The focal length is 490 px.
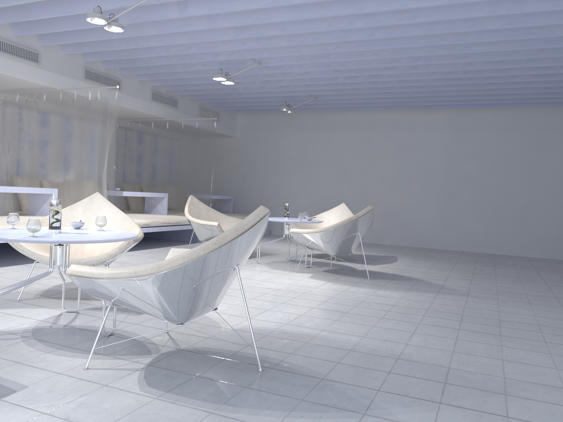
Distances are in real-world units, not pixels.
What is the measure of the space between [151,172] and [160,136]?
619 millimetres

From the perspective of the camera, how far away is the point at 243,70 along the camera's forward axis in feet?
20.1

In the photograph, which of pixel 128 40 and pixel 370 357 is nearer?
pixel 370 357

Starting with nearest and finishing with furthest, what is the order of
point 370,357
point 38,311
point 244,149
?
point 370,357 → point 38,311 → point 244,149

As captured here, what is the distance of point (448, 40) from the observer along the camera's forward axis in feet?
16.4

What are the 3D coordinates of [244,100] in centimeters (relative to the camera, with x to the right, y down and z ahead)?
(-65, -196, 868)

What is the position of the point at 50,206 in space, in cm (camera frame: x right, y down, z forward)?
(-127, -3, 269)

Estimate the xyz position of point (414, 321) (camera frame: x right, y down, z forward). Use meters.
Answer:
(0.90, 0.75, 3.32)

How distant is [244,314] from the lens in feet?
10.7

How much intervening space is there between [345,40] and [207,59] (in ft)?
6.34

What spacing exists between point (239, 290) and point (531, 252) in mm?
6191

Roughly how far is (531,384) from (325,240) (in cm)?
284

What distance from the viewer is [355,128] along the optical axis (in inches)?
371

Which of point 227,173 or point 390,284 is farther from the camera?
point 227,173

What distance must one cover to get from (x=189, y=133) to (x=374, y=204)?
3722 millimetres

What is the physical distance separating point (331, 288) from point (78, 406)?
9.35ft

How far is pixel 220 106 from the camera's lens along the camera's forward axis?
9684 millimetres

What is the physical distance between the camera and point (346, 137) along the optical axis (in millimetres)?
9499

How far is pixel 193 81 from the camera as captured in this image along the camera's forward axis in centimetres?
745

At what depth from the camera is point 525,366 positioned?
98.5 inches

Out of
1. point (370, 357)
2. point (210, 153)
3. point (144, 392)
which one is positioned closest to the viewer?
point (144, 392)

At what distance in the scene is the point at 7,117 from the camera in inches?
251

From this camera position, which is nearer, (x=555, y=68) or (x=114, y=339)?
(x=114, y=339)
